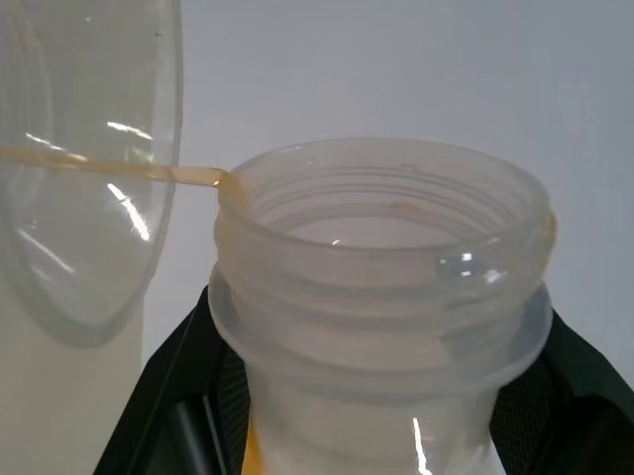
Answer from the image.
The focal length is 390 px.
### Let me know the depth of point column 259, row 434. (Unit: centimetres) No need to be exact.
The camera is 8 centimetres from point column 259, row 434.

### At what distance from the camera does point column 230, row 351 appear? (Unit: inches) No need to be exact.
Point column 230, row 351 sits about 3 inches away.

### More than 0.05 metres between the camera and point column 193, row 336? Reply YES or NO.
YES

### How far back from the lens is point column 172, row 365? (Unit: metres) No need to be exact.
Maybe 0.07 metres.

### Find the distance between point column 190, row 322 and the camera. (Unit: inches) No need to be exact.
The camera is 3 inches from point column 190, row 322.

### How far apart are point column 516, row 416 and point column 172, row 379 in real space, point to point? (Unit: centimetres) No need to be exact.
About 6 centimetres apart.

